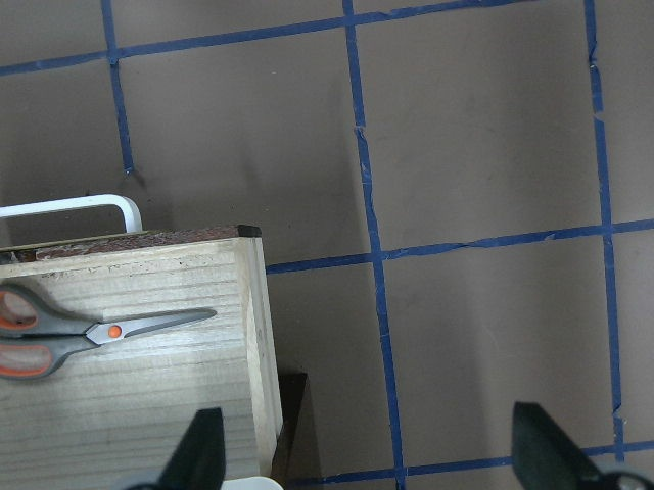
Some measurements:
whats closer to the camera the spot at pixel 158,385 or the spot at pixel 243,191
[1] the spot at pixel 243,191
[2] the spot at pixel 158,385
[2]
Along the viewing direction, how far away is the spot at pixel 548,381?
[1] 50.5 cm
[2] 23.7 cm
[1]
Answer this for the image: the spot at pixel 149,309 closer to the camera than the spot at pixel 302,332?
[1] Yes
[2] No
[1]
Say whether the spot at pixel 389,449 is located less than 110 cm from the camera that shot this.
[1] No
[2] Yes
[2]
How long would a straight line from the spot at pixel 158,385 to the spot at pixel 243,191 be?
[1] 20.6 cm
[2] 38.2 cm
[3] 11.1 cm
[1]
